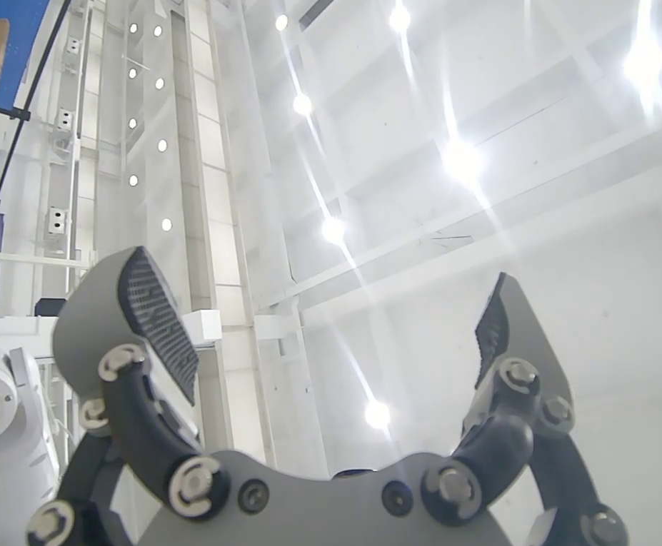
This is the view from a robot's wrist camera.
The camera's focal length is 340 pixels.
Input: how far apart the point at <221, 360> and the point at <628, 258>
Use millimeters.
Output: 5152 mm
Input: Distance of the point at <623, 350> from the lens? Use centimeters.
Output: 326.3 cm
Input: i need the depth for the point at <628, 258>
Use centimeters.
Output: 321.3 cm
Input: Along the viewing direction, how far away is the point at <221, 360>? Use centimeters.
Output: 518.9 cm
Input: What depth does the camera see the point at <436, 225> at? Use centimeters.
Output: 406.5 cm
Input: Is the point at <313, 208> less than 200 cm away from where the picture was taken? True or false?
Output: False
